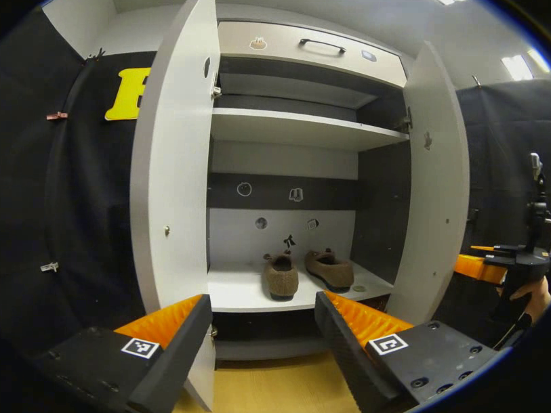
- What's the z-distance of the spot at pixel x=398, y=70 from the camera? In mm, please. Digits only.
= 434
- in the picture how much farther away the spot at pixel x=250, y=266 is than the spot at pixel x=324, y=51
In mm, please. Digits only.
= 289
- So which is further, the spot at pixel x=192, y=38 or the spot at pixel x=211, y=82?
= spot at pixel x=211, y=82
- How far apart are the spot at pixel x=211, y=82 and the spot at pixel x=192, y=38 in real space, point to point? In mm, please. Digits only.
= 184
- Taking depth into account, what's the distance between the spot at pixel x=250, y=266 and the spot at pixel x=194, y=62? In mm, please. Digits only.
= 647
